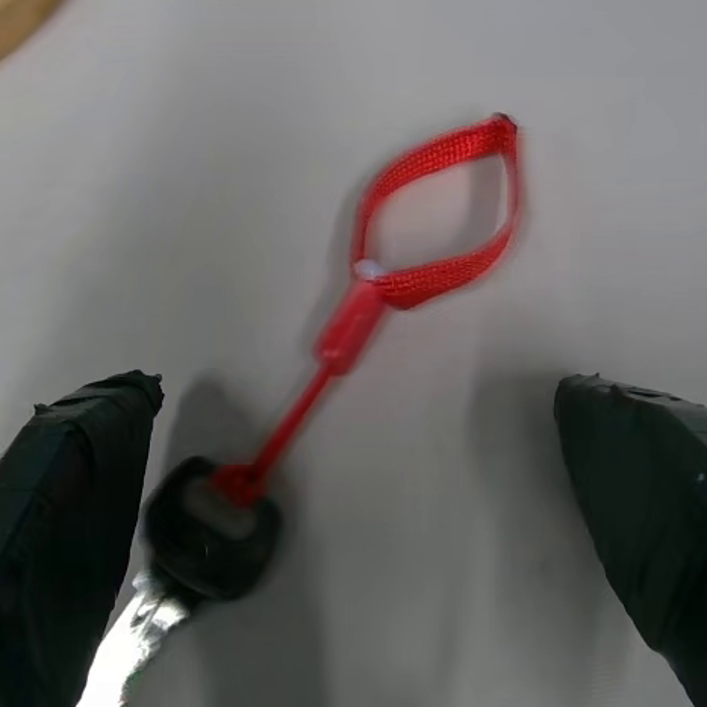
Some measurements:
- In OpenGL-style texture coordinates with v = 0 at the bottom of the image, which has the greater v, the small dark key @ x=212, y=544 or the red keychain?
= the red keychain
- If the picture were rotated 90 degrees to the left, would the red keychain sit above or below the small dark key @ x=212, y=544?
= above
- If this photo were rotated 180 degrees, which side of the small dark key @ x=212, y=544 would the red keychain be on: right or left?
= left
